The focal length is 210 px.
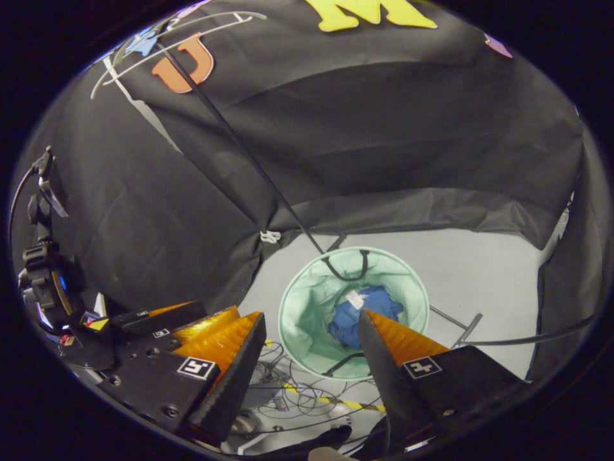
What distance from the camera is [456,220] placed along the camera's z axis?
636 millimetres

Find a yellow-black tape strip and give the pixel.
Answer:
(341,404)

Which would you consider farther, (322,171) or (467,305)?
(322,171)

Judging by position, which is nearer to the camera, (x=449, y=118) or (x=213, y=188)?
(x=449, y=118)

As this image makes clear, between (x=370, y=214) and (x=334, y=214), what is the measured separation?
15.8 cm

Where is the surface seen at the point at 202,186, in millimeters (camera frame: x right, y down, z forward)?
(-459, -223, 797)

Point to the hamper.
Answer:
[310, 301]

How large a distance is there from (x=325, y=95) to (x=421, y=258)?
674mm

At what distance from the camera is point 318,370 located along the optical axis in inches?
10.73

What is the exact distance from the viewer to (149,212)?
77.8 centimetres

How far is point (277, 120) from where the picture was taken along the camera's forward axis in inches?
21.42

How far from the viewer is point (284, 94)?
0.466 m

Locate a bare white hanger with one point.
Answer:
(169, 45)

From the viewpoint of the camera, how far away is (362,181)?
728mm

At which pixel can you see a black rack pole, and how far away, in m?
[243, 148], 0.472 m

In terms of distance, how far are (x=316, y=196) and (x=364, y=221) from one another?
23.2 cm

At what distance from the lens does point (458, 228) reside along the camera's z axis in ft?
2.037

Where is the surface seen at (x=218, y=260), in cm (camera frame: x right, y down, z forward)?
(-49.5, 18.6, 105.7)

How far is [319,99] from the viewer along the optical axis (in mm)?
475

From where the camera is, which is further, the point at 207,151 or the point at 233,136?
the point at 207,151

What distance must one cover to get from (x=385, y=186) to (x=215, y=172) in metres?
0.677
